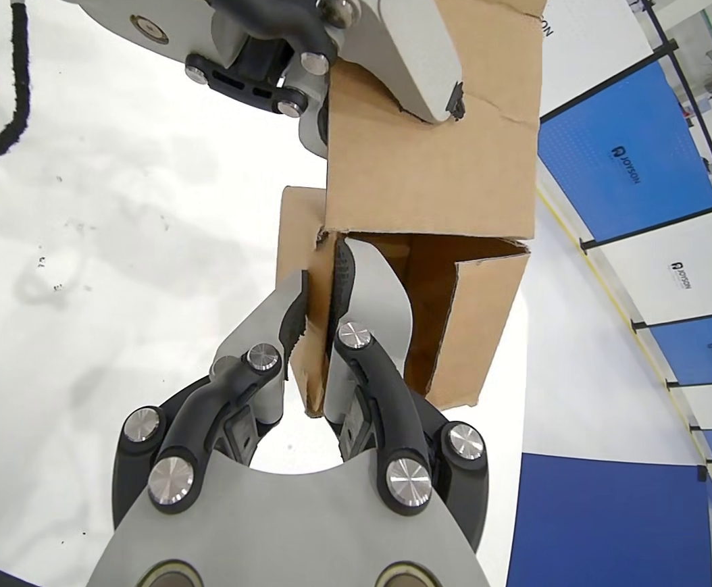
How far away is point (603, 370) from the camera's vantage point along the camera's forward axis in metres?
2.96

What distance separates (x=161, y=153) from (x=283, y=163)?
13.0cm

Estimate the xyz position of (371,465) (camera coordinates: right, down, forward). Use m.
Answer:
(0.002, 0.034, 0.066)

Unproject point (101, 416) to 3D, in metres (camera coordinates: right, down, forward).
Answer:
(-0.174, 0.086, 0.198)

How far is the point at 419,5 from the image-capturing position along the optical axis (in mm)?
84

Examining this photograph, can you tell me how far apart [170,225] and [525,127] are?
0.850ft

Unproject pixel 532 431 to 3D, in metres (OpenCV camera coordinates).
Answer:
(0.926, 0.763, 1.934)

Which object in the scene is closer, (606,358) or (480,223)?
(480,223)

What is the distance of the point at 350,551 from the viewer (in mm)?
55

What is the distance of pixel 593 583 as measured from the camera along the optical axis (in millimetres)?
699

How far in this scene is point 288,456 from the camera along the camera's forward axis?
286mm

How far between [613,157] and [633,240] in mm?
946

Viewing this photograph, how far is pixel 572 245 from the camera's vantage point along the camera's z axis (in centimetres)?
324.4

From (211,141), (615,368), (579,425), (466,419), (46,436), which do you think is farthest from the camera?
(615,368)

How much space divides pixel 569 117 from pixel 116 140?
3164mm

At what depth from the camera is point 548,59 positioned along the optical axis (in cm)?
226.2

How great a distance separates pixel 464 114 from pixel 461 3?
36mm

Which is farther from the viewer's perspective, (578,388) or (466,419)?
(578,388)

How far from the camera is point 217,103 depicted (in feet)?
1.01

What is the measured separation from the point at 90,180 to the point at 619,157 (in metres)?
3.49

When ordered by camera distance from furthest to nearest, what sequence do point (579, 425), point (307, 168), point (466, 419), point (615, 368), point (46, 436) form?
1. point (615, 368)
2. point (579, 425)
3. point (466, 419)
4. point (307, 168)
5. point (46, 436)

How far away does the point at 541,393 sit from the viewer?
209.8 centimetres
